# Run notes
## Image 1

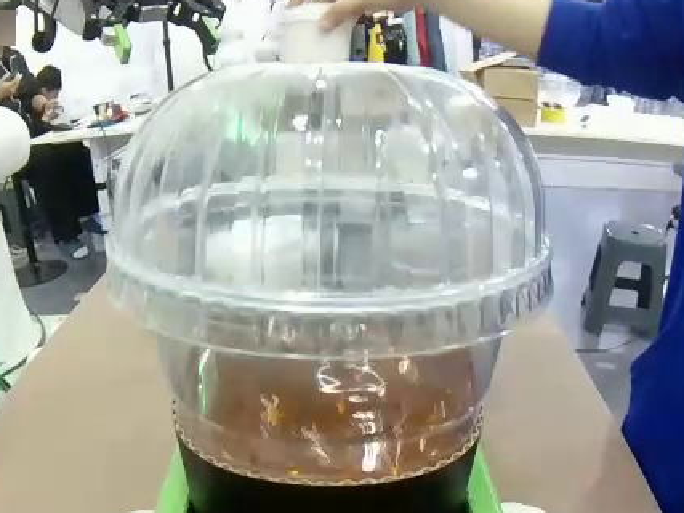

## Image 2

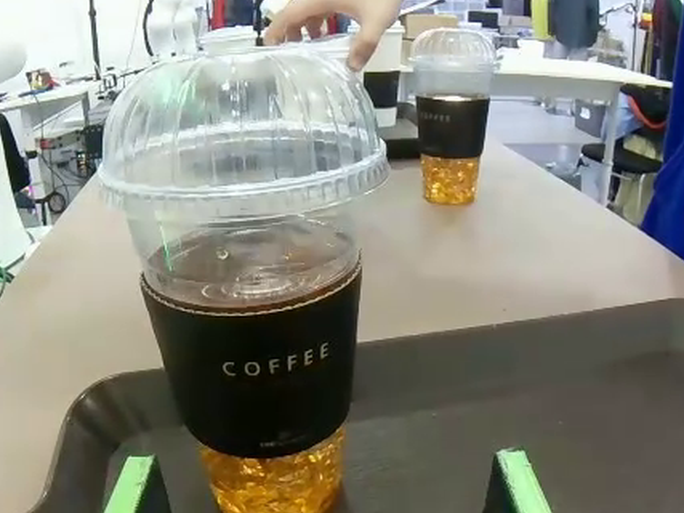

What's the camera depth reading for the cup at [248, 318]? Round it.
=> It's 16 cm away.
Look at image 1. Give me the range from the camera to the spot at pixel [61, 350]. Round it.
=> Maybe 61 cm.
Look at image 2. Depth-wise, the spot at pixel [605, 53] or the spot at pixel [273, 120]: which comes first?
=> Looks like the spot at pixel [273, 120].
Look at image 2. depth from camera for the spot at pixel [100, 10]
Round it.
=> 243 cm from the camera.
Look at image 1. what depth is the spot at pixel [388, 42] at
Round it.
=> It's roughly 387 cm from the lens.
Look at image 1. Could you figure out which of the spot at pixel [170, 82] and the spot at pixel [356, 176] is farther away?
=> The spot at pixel [170, 82] is deeper.
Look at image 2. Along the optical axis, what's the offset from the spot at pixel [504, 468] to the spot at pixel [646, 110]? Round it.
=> Around 259 cm, I think.
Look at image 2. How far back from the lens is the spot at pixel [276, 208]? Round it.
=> It's about 15 cm away.
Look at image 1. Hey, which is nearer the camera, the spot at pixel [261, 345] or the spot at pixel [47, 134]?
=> That's the spot at pixel [261, 345].
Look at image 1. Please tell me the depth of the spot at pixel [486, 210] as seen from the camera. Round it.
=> Approximately 9 cm.
